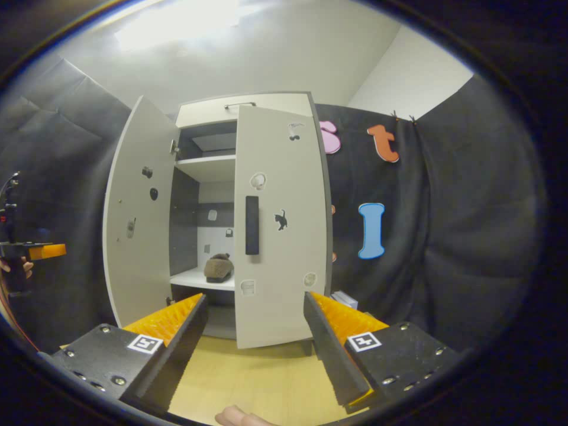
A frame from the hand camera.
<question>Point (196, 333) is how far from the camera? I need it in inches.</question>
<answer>3.7 inches</answer>
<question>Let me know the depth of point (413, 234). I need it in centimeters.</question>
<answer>92.0 centimeters</answer>
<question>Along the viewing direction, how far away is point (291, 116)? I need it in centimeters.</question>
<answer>53.6 centimeters</answer>
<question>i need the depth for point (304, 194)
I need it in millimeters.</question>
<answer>517 millimeters</answer>
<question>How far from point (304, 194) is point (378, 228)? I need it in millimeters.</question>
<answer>623 millimeters</answer>
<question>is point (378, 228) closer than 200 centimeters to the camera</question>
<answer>yes</answer>
